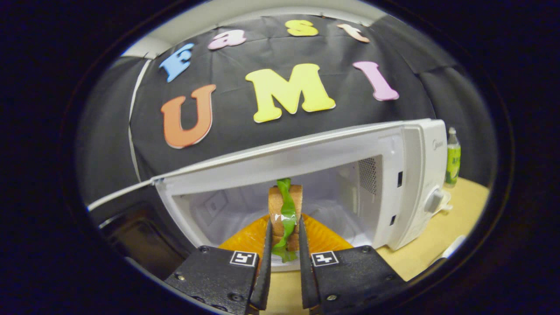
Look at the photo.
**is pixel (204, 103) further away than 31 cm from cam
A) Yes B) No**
A)

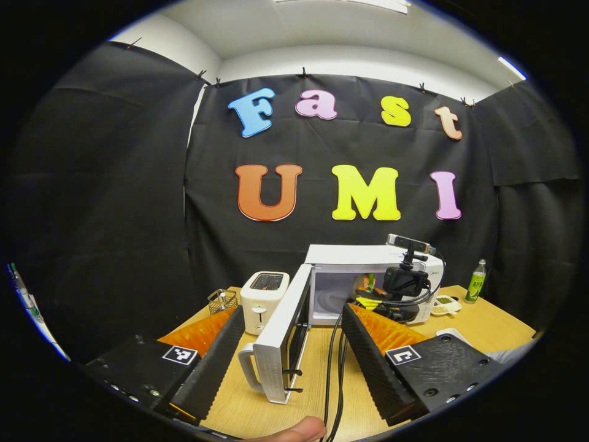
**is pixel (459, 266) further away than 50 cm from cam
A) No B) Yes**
B)

